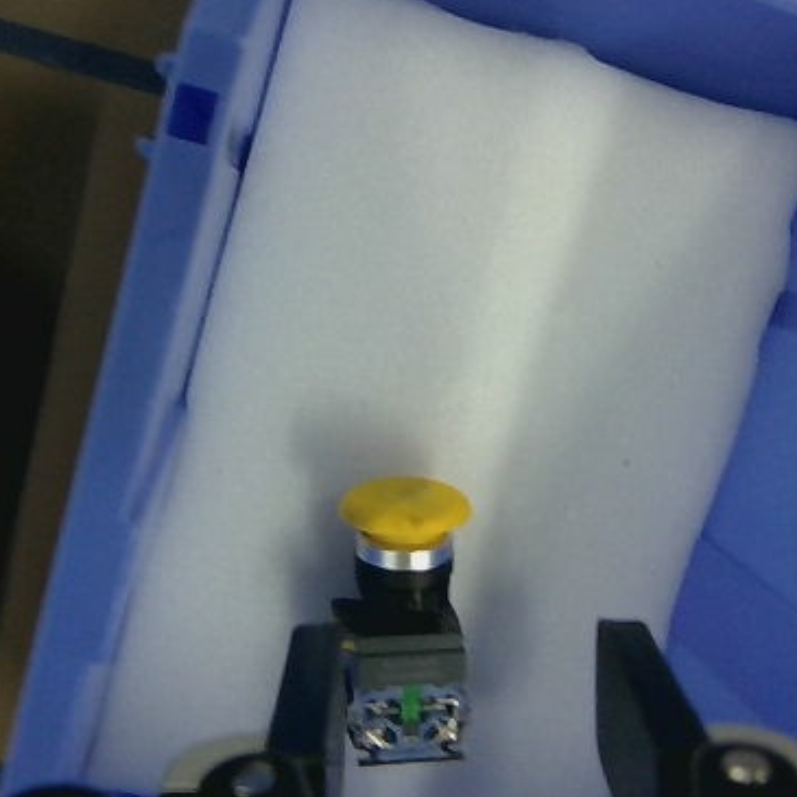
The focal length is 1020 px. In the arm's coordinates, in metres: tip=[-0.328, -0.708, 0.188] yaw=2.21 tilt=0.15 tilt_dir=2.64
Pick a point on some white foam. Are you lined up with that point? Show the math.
White foam: pixel (503, 274)
Where the gripper would land: (369, 482)
Error right in the picture ≈ 0.044 m
Error up in the picture ≈ 0.062 m
Picture right, in the arm's axes = (cos(yaw), sin(yaw)) = (cos(2.21), sin(2.21)) = (-0.597, 0.803)
Picture up, in the arm's axes = (-sin(yaw), cos(yaw)) = (-0.803, -0.597)
Move = error right * picture right + error up * picture up = 0.044 * (-0.597, 0.803) + 0.062 * (-0.803, -0.597) = (-0.076, -0.002) m
Target = tip + move = (-0.328, -0.708) + (-0.076, -0.002) = (-0.404, -0.710) m
Distance to move = sqrt((-0.076)^2 + (-0.002)^2) = 0.076 m
Lined up (within 0.02 m)? 0.076 >= 0.02, so no
